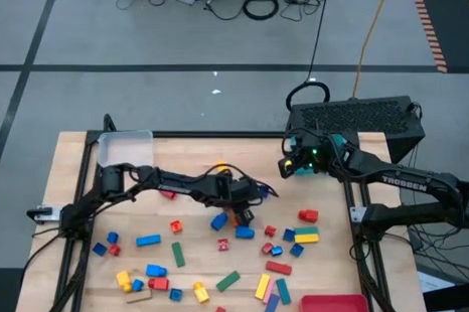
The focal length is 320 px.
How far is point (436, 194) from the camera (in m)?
0.679
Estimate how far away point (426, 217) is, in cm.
76.9
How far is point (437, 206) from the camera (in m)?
0.751
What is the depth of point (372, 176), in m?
0.746
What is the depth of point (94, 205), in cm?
82.4
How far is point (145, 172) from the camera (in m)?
0.751
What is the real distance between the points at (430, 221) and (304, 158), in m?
0.338
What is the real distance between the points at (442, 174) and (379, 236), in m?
0.308
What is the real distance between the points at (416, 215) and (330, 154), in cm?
26.1
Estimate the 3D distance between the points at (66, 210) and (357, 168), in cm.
78.3
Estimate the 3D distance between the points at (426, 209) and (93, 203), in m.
0.820
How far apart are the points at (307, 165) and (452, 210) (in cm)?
34.2
